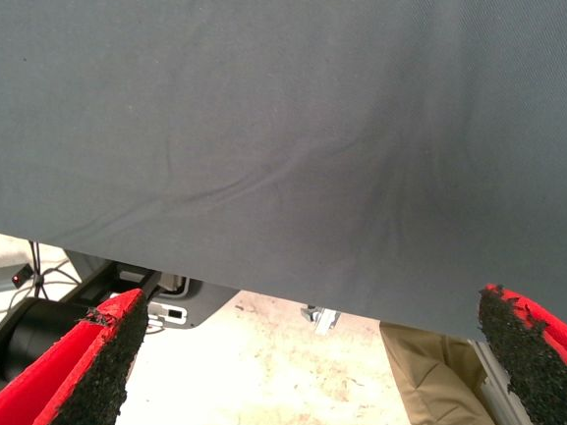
Q: What distance is the surface at (519, 79) from the camera at, in millimetres? Number only.
A: 228
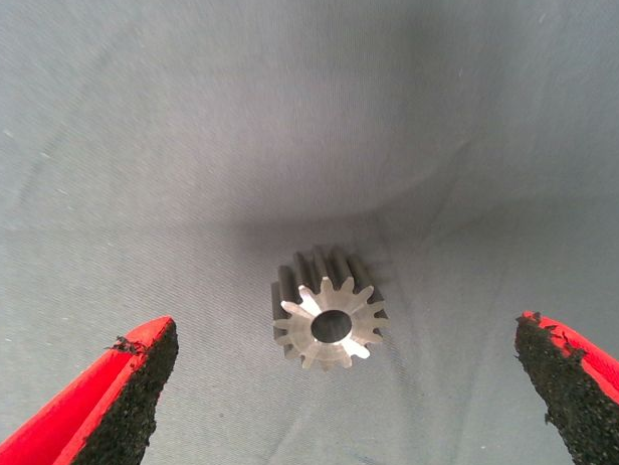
Q: What distance is the surface at (525, 343) from the camera at, in millimetres? Number only.
A: 93
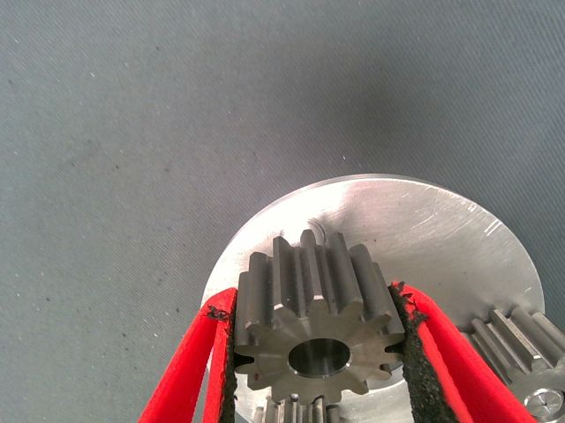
Q: What distance is the surface at (100, 95) from the camera at, in millimetres? Number only.
A: 120
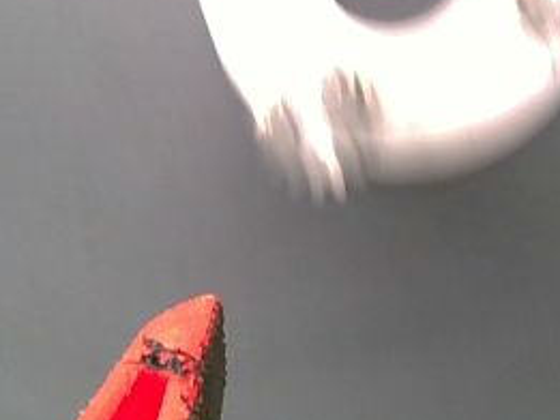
Q: What distance is the surface at (488, 384) from the camera at, in millimetres? Number only.
A: 352
